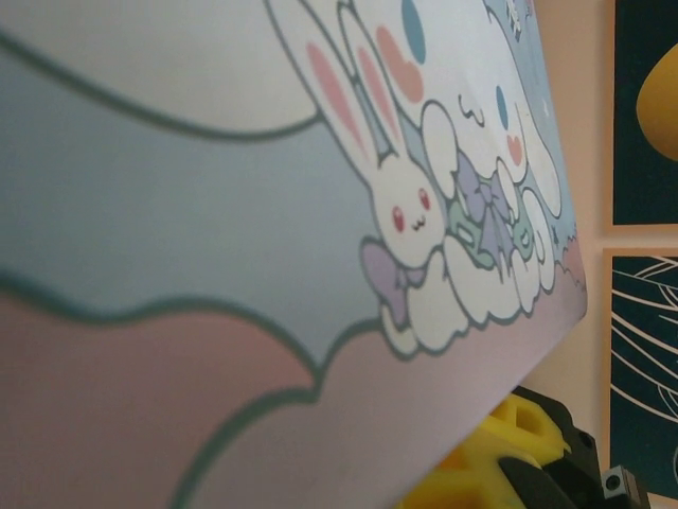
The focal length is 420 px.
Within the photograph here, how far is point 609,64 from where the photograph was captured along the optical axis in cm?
56.2

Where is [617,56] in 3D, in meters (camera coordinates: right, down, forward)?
(0.377, -0.269, 0.559)

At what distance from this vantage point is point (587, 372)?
0.58 meters

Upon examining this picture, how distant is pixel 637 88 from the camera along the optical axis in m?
0.55

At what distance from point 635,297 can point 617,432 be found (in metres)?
0.18

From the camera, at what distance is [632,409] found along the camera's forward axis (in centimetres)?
55.2

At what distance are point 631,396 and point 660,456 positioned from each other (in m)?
0.08

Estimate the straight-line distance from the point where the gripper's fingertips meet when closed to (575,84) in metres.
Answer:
0.65

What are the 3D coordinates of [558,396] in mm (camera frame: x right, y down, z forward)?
(320, 200, 599)

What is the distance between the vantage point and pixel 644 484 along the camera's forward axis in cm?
54.6

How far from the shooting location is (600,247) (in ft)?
1.87

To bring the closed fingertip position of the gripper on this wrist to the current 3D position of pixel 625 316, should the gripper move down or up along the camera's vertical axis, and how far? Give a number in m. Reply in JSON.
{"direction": "down", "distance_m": 0.046}

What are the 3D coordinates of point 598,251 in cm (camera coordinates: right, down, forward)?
(35.9, -0.7, 57.1)

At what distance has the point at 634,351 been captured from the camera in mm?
550

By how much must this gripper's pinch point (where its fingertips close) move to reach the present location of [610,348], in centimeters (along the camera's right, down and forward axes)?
(37.1, 9.0, 47.1)

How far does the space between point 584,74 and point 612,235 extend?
0.23 metres

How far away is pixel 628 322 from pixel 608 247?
0.339 feet

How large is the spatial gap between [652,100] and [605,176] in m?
0.11

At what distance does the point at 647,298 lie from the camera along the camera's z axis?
54.2 centimetres

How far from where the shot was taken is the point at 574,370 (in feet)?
1.93

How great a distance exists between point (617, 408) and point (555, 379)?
0.263ft
